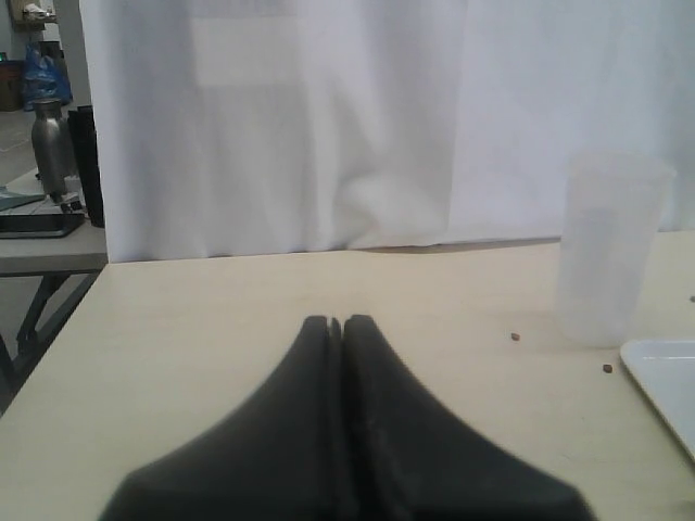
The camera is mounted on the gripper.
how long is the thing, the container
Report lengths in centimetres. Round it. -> 18
